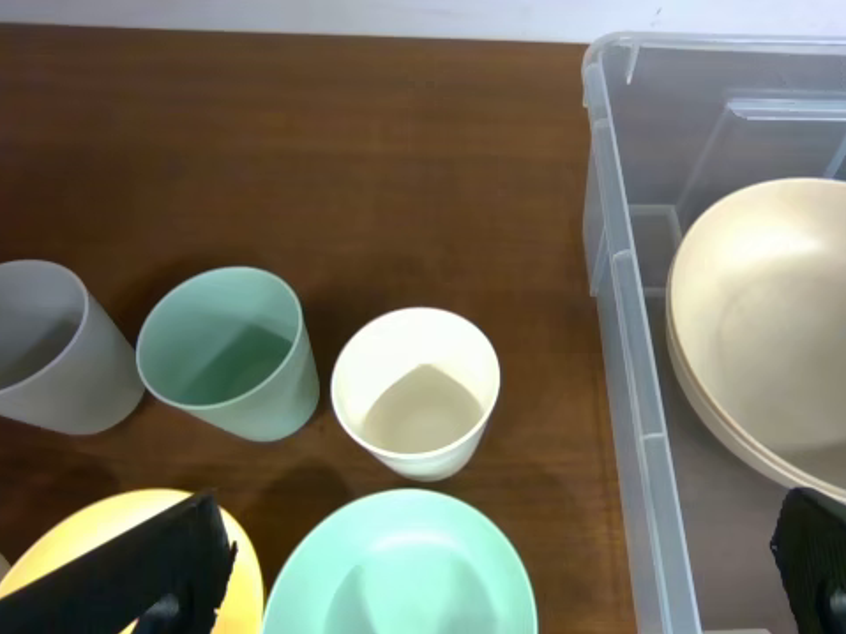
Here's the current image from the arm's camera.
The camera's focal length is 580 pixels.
1. Turn this picture through a half turn: is the cup then on the right or left of it?
Options: right | left
right
2. To keep a napkin apart from the cup, which side of the photo, right or left, should it be placed on?
Options: left | right
right
